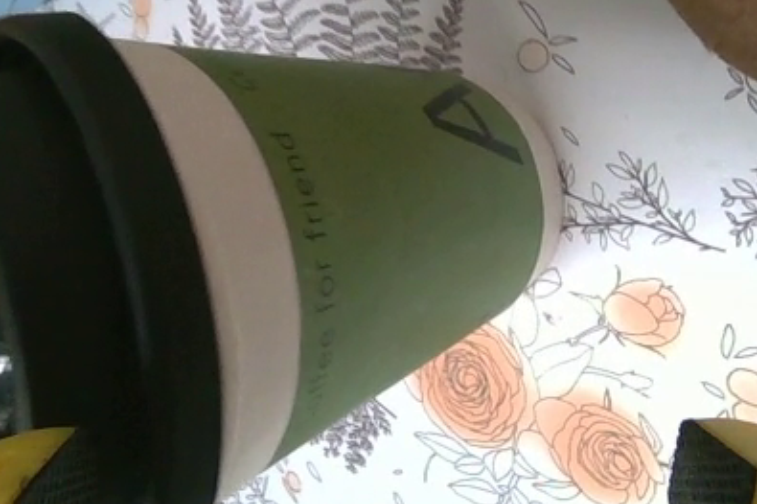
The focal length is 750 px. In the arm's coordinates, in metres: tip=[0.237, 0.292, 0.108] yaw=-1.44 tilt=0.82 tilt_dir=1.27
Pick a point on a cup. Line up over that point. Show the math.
Cup: at (336, 211)
Spot straight below the gripper: (694, 290)
Offset right in the image ≈ -0.022 m
Offset up in the image ≈ 0.027 m
Image right, in the arm's axes = (cos(yaw), sin(yaw)) = (cos(-1.44), sin(-1.44)) = (0.130, -0.991)
Image up, in the arm's axes = (-sin(yaw), cos(yaw)) = (0.991, 0.130)
Move = offset right * image right + offset up * image up = -0.022 * (0.130, -0.991) + 0.027 * (0.991, 0.130) = (0.024, 0.025) m
Target = tip + move = (0.237, 0.292) + (0.024, 0.025) = (0.261, 0.317) m
Length of the move = sqrt(0.024^2 + 0.025^2) = 0.035 m
Lined up already (within 0.02 m)? 0.035 >= 0.02, so no
